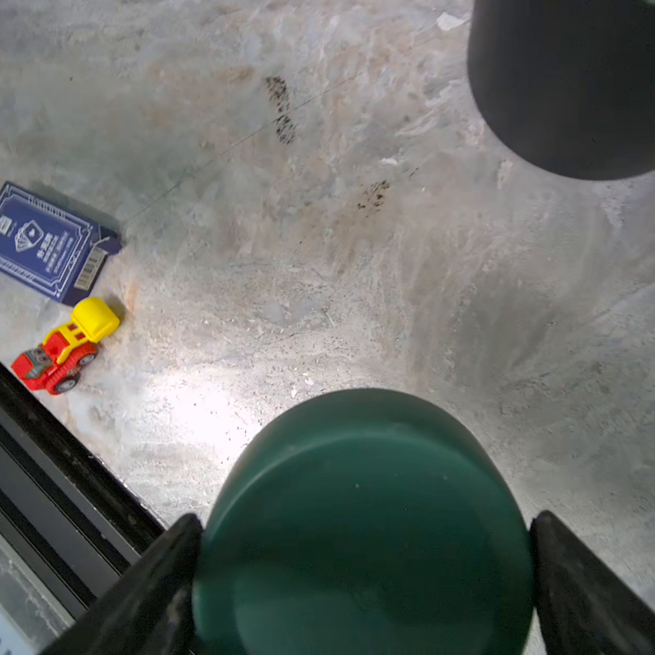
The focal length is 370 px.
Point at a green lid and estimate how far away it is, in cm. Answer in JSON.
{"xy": [367, 537], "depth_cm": 7.4}
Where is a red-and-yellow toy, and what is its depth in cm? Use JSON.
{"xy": [51, 364], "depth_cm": 25.4}
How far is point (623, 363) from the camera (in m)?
0.24
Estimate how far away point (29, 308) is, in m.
0.28
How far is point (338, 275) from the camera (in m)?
0.27
